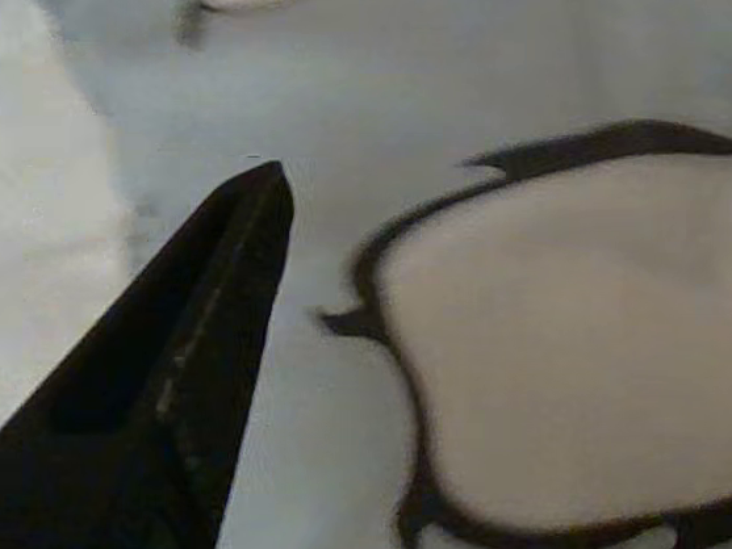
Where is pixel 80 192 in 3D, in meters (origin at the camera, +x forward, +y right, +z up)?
(0.459, -0.139, 0.042)

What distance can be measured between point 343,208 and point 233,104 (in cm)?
4.0

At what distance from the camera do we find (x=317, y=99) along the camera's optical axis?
168 millimetres

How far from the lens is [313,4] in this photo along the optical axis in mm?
173

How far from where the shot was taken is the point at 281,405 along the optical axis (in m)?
0.16

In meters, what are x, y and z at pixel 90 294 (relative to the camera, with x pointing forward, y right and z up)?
(0.429, -0.124, -0.009)

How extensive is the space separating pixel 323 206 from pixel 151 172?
5.5 cm

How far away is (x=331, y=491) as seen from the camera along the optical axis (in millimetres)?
153

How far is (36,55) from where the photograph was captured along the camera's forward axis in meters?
0.51

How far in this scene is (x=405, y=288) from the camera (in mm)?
146

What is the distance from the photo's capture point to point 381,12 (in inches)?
6.46

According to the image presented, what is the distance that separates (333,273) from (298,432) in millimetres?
29

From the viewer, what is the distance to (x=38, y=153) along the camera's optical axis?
481 millimetres

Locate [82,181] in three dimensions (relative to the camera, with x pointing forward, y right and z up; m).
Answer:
(0.462, -0.139, 0.048)

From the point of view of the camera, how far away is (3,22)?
0.53 m
